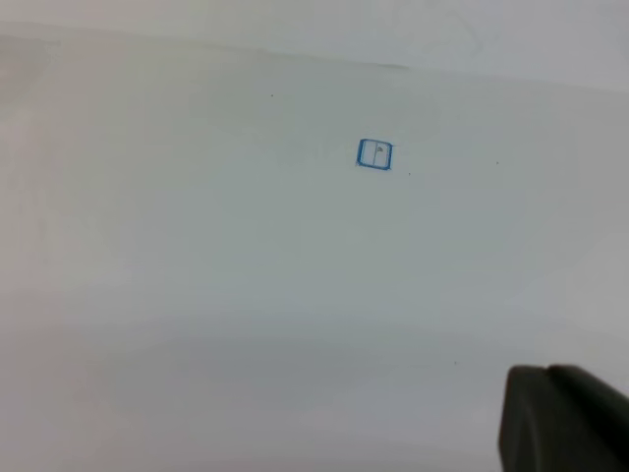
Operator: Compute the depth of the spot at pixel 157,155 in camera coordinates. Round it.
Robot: 16 in
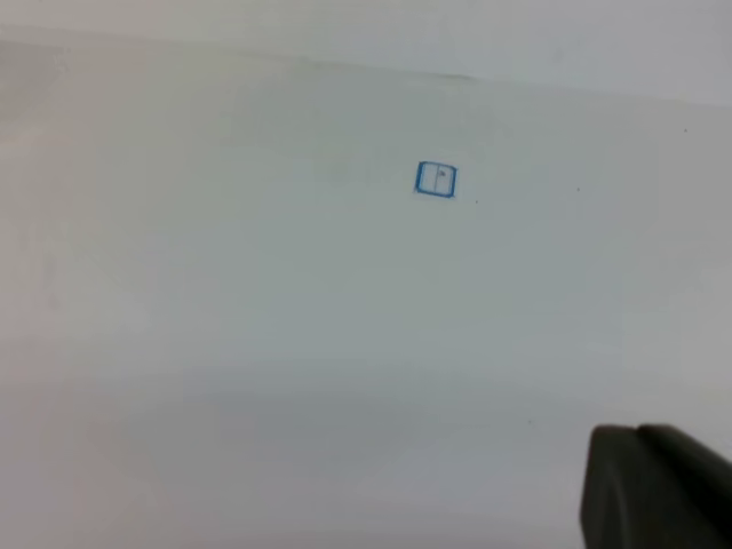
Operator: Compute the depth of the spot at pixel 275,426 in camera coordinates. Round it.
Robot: 12 in
